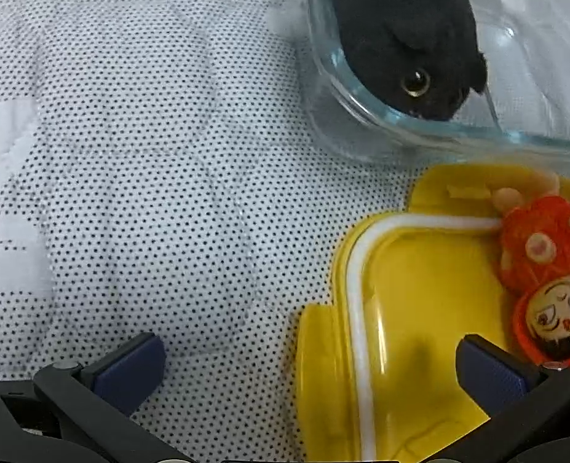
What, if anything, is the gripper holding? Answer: The gripper's fingers are open and do not appear to be holding anything.
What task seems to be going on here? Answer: It may be a pick-and-place task with small toys and containers, though the photo alone doesn't make the exact goal clear.
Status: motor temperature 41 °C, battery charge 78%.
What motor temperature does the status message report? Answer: The reported motor temperature is 41 °C.
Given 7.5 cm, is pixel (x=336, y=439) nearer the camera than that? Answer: Nope.
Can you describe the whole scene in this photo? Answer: Two dark gripper fingers reach in over a white, quilted-looking surface covered in small dark dots. A clear glass container with a black plush toy in it is at the top right. Below it is a yellow plastic lid-like object with a white strip, with a red toy with a painted face on it at the right.
